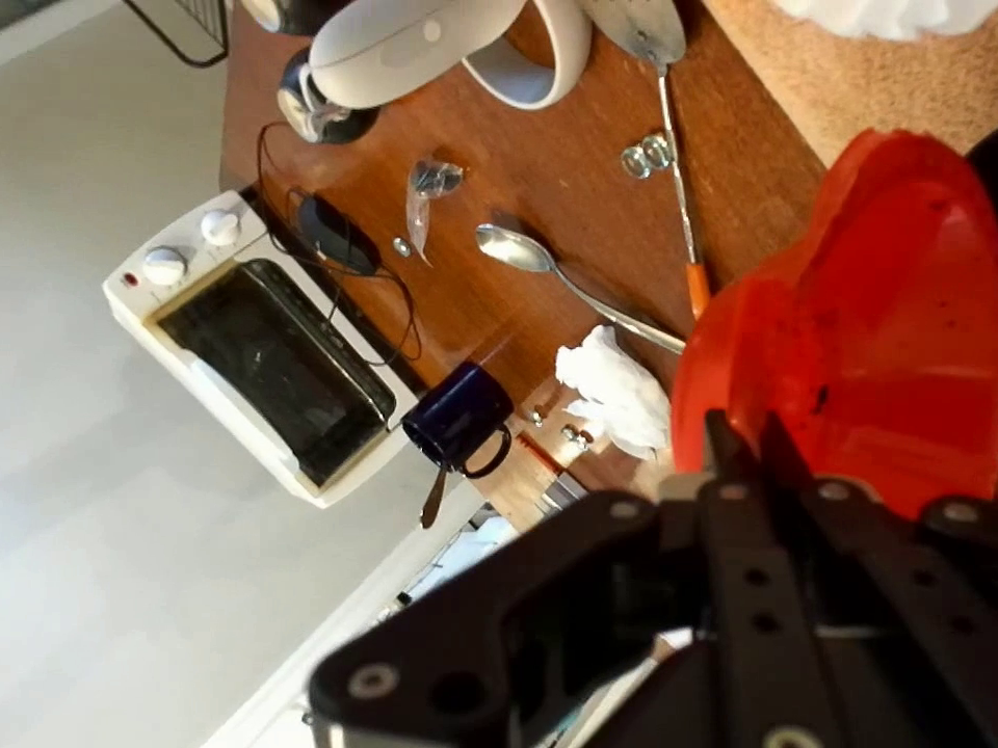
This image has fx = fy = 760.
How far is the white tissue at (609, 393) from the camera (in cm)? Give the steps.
Real size ≈ 10.8 cm
Edge pixels: (573, 349), (656, 450)
Size in the image = √((656 - 573)² + (450 - 349)²) = 131 px
Distance from the camera = focal length × real size / size in the image = 760 × 10.8 / 131 = 62.7 cm
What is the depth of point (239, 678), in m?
1.76
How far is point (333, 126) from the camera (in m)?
0.55
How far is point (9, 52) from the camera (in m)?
1.66
